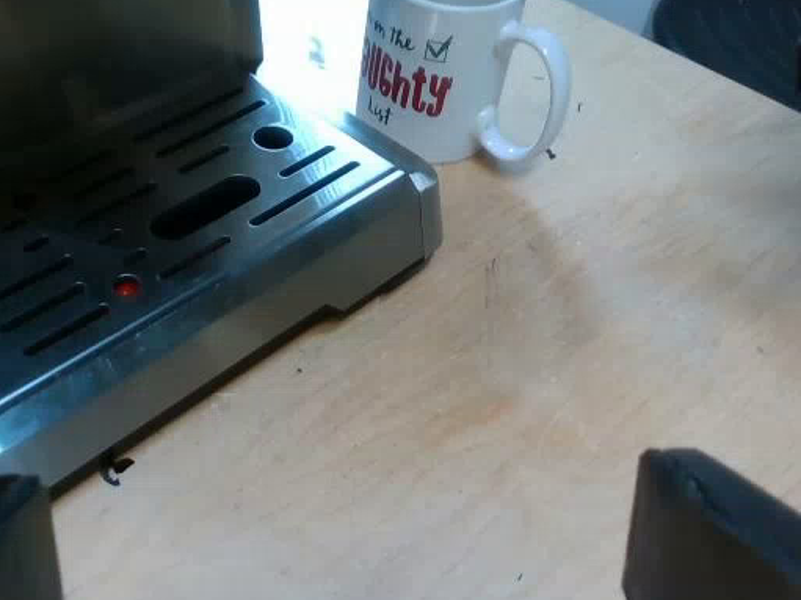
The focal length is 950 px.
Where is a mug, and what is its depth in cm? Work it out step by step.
Pixel: (422, 88)
Edge pixels: (364, 40), (568, 63)
Span in pixels = √((568 − 364)² + (63 − 40)²) = 205 px
Physical span ≈ 10.6 cm
Depth = focal length × physical span ÷ span in pixels = 950 × 10.6 ÷ 205 = 49.1 cm
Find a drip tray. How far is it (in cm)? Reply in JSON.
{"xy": [46, 315], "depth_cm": 35.4}
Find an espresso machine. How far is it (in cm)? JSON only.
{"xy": [65, 210], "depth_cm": 39.7}
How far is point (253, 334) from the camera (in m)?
0.39
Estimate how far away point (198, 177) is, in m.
0.42
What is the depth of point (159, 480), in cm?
37.5
